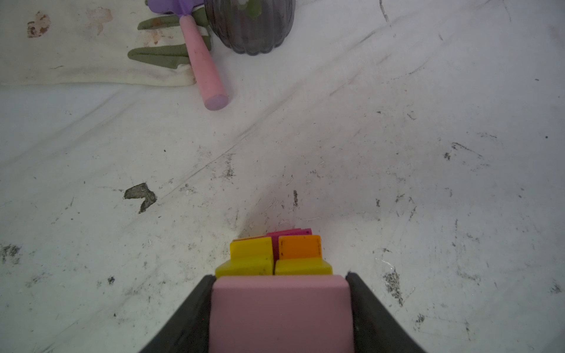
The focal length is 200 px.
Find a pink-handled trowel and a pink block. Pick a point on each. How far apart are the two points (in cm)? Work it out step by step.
Pink-handled trowel: at (212, 91), depth ≈ 20.1 cm
Pink block: at (273, 314), depth ≈ 8.2 cm
Gap across the image ≈ 14.6 cm
Depth gap = 20.1 − 8.2 = 11.9 cm
Total distance = √(gap across the image² + depth gap²) = √(14.6² + 11.9²) = 18.8 cm
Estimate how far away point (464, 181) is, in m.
0.211
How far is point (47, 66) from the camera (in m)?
0.224
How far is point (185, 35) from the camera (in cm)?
21.5
